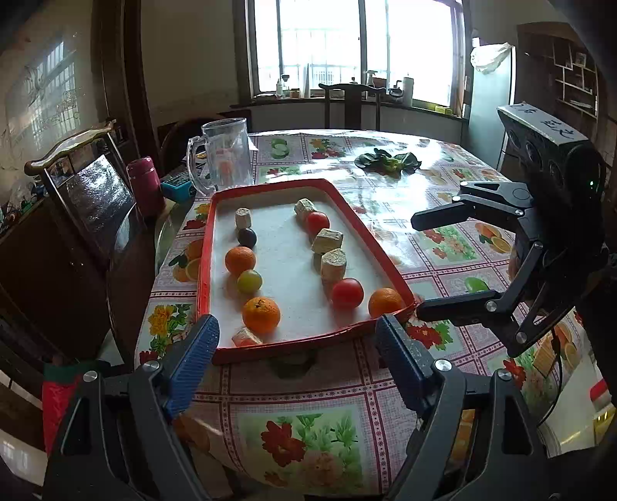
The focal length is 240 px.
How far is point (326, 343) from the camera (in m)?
0.197
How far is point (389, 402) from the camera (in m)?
0.161
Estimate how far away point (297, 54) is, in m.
1.365
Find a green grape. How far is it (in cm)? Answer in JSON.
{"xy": [249, 280], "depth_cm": 24.7}
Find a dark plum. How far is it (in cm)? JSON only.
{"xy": [247, 237], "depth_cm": 31.0}
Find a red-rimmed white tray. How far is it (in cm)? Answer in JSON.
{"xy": [270, 349], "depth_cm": 18.3}
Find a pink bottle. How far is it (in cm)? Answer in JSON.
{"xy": [145, 185], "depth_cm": 42.7}
